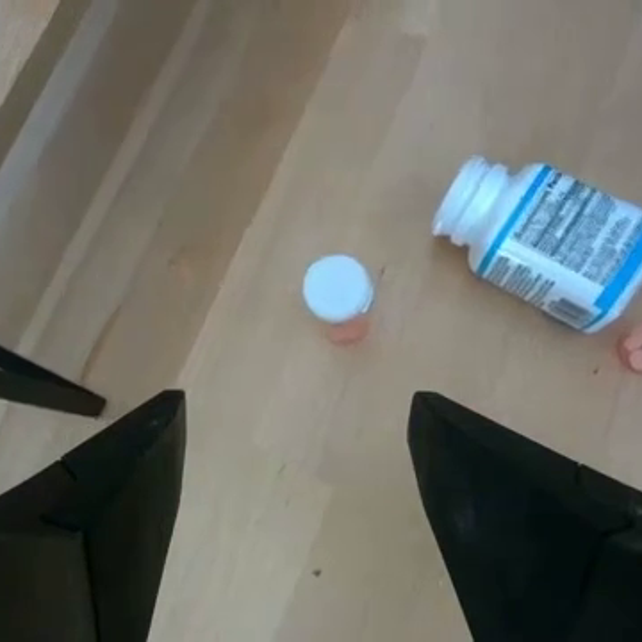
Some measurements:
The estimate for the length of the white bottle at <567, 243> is 8.2 cm.
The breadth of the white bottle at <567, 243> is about 5.2 cm.
